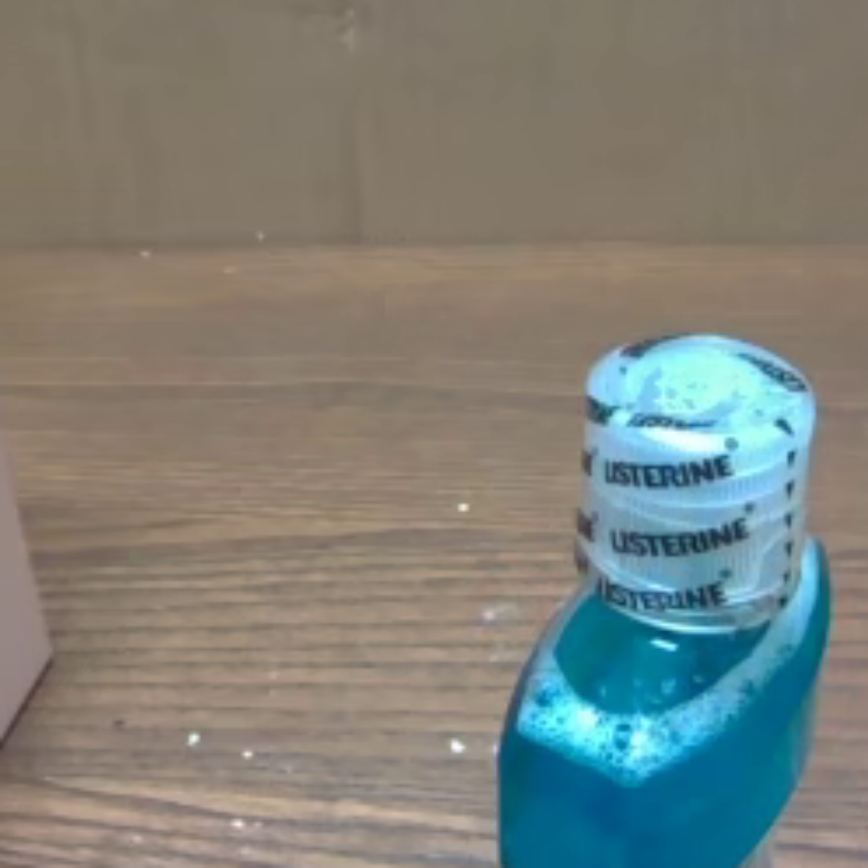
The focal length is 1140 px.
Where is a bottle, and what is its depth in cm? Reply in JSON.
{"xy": [670, 684], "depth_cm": 15.5}
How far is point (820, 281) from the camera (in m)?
0.554
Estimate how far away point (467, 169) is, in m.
0.607
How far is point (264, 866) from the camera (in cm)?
28.9
